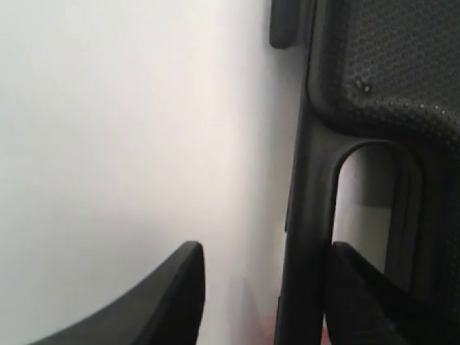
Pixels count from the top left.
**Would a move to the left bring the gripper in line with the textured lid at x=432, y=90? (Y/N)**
N

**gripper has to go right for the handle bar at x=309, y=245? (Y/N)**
Y

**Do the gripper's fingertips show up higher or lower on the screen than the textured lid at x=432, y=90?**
lower

